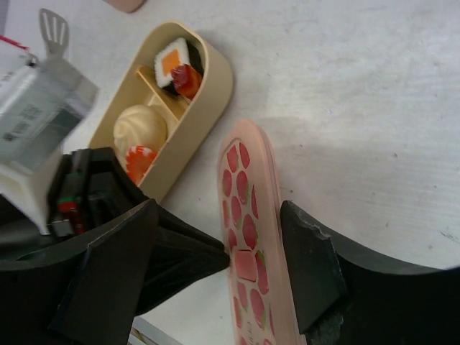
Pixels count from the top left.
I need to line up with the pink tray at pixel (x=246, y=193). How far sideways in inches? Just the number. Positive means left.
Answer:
-0.6
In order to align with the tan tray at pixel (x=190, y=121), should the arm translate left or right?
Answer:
left
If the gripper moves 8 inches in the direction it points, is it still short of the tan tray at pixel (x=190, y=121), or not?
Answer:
No
